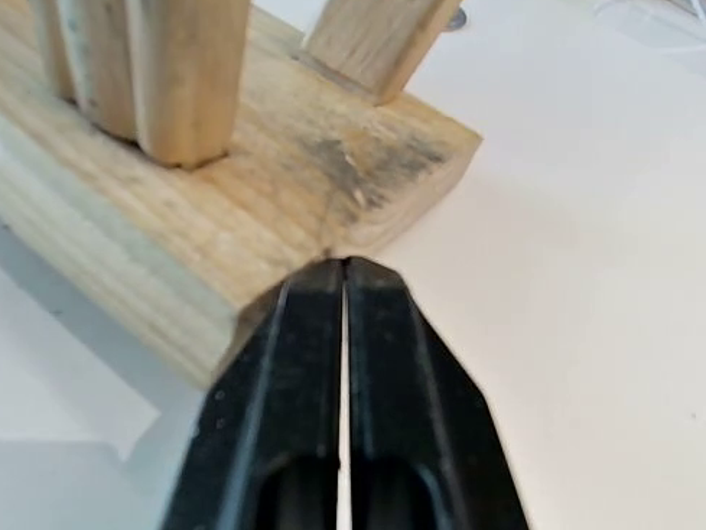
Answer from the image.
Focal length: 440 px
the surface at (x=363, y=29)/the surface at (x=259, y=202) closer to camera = surface at (x=259, y=202)
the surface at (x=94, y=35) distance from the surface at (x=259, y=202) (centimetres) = 4.9
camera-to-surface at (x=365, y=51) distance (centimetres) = 15.9
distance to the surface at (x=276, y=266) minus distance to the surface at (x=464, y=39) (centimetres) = -17.4
